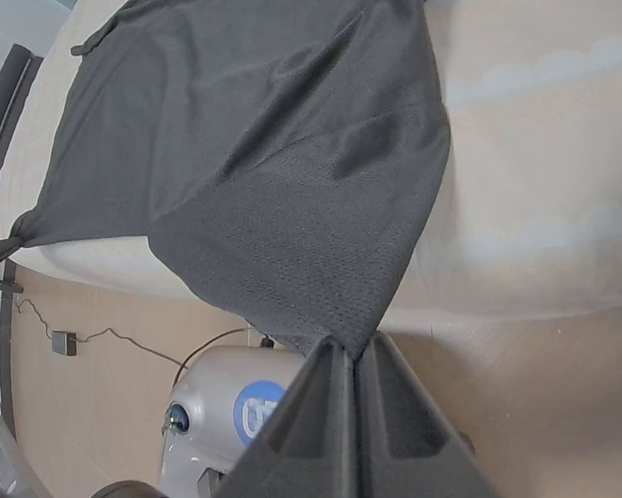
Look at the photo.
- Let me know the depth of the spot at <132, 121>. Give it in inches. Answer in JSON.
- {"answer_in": 11.2}
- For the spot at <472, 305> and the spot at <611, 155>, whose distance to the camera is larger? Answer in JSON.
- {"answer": "spot at <472, 305>"}
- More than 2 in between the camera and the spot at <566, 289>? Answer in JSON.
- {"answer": true}
